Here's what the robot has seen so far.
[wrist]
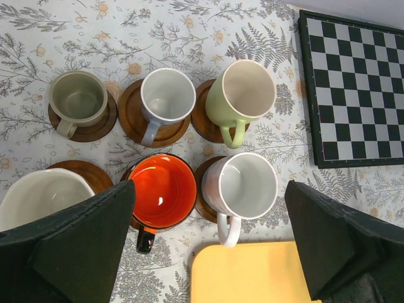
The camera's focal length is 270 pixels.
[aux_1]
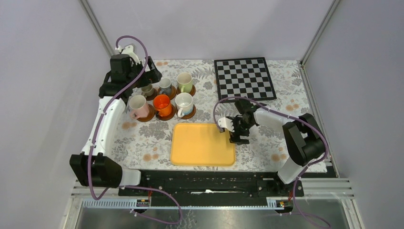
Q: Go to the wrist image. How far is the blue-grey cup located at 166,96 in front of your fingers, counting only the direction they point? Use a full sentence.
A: Only counting the approach direction, the blue-grey cup located at 166,96 is forward of the fingertip plane by 242 millimetres.
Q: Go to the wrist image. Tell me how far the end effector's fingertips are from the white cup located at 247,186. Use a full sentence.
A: The gap from the gripper tips to the white cup located at 247,186 is around 296 millimetres.
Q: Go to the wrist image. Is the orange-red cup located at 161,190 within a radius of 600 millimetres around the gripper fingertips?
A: yes
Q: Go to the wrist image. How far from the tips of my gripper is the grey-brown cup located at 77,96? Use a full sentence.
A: The gap from the gripper tips to the grey-brown cup located at 77,96 is around 308 millimetres.
